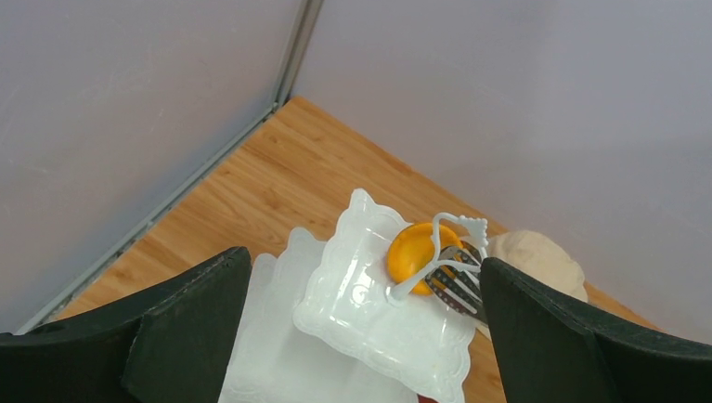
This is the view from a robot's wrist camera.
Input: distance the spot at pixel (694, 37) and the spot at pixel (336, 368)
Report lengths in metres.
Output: 0.634 m
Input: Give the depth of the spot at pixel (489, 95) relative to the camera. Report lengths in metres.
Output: 0.692 m
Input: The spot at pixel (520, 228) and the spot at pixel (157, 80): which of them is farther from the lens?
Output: The spot at pixel (520, 228)
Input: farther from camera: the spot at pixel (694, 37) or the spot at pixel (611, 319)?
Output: The spot at pixel (694, 37)
